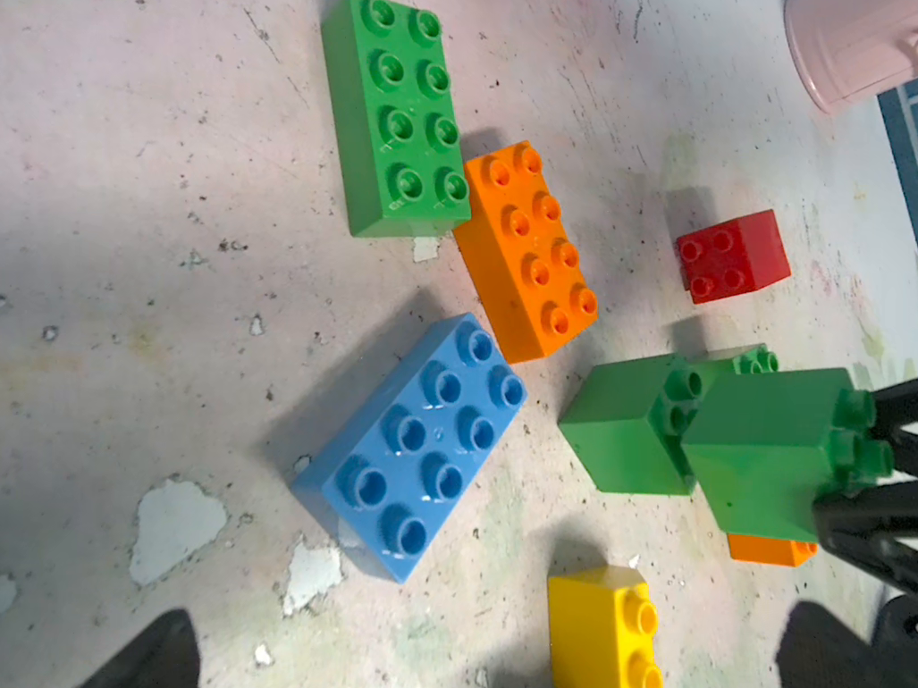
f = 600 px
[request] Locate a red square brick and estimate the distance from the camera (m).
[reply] column 732, row 256, 0.270 metres
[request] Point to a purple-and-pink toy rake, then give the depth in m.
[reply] Can't see any purple-and-pink toy rake.
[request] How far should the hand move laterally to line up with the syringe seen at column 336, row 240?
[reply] Not in frame.
